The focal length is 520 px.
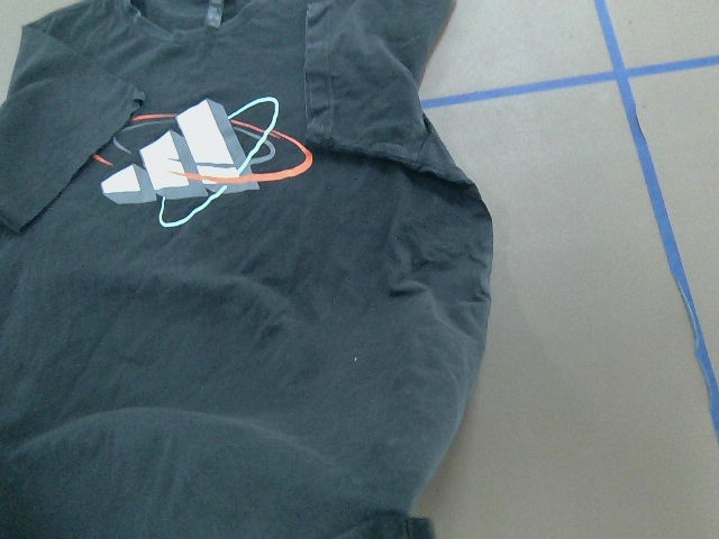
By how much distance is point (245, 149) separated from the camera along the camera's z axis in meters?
0.51

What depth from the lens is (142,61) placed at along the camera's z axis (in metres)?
0.57

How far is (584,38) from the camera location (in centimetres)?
49.3

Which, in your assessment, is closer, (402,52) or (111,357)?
(111,357)

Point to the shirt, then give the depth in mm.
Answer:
(248,338), 435 mm

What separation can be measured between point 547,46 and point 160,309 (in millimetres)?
435

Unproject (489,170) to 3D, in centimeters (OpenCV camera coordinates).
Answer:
(11.4, -8.7, 46.0)

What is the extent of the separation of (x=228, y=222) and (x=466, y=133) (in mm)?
234

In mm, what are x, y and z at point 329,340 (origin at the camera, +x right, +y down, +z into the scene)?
(-25, 60, 424)

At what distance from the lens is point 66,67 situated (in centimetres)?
58.6

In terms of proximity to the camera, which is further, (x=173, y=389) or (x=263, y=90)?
(x=263, y=90)

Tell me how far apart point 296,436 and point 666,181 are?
0.36 m

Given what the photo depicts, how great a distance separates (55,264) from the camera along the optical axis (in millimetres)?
491

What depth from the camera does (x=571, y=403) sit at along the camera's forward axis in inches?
15.02

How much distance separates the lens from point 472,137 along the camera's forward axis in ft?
1.56

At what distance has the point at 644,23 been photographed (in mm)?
489

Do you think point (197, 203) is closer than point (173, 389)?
No

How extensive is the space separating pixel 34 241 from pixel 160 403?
0.719ft
